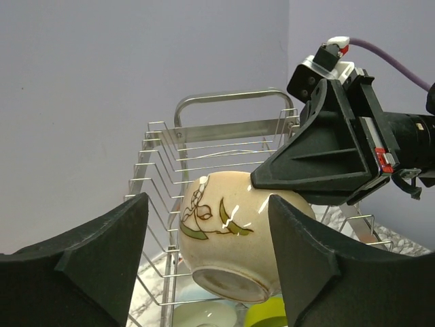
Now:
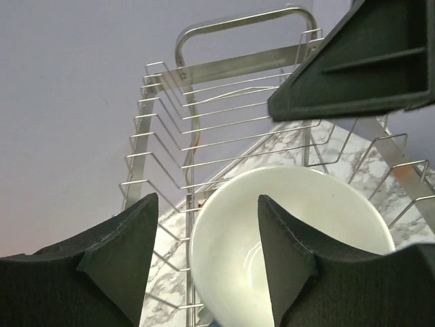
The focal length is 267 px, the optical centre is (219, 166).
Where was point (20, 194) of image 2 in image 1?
[8, 228]
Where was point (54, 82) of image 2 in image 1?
[66, 129]
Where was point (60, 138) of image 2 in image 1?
[59, 178]
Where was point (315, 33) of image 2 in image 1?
[292, 111]
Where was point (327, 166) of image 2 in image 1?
hidden
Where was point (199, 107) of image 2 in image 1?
[190, 163]
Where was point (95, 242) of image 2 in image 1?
on the gripper
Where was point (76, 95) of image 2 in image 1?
[83, 141]
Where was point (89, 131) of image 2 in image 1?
[87, 174]
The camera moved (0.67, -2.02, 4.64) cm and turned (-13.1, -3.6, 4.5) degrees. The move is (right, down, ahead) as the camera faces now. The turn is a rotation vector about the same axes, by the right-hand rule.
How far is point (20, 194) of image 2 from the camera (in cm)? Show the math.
In image 1: (8, 228)
Lens distortion: small
Corrected for the turn = (8, 228) rotated by (13.1, 3.6, -4.5) degrees = (43, 179)
Parallax in x = 43 − 20 = 23 px
Pixels from centre = 43 − 219 = -176 px
Depth = (focal length × move right − pixels from centre × move ahead) ÷ parallax = (267 × 0.67 − (-176) × 4.64) ÷ 23 = (178.89 − (-816.64)) ÷ 23 = 995.53 ÷ 23 = 43.3 cm
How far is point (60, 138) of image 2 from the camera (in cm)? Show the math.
In image 1: (59, 178)
Lens distortion: small
Corrected for the turn = (59, 178) rotated by (13.1, 3.6, -4.5) degrees = (79, 129)
Parallax in x = 79 − 60 = 19 px
Pixels from centre = 79 − 219 = -140 px
Depth = (focal length × move right − pixels from centre × move ahead) ÷ parallax = (267 × 0.67 − (-140) × 4.64) ÷ 19 = (178.89 − (-649.6)) ÷ 19 = 828.49 ÷ 19 = 43.6 cm
